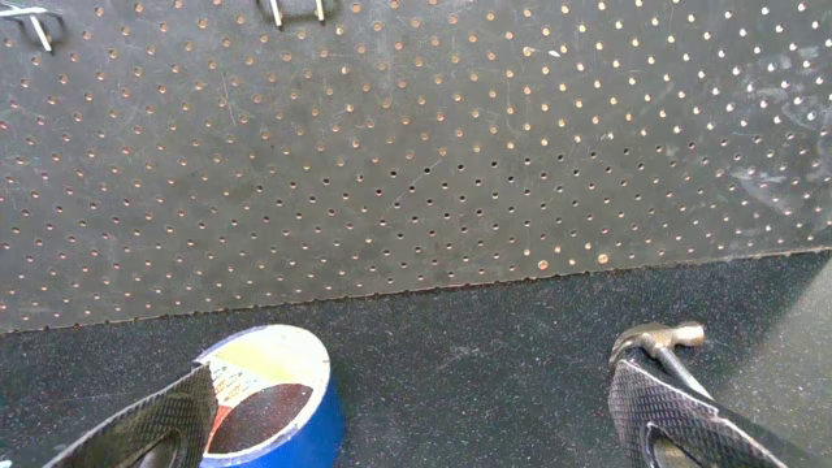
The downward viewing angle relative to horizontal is 29 deg.
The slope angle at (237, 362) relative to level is 87 deg.
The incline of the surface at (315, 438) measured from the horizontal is 90 deg.
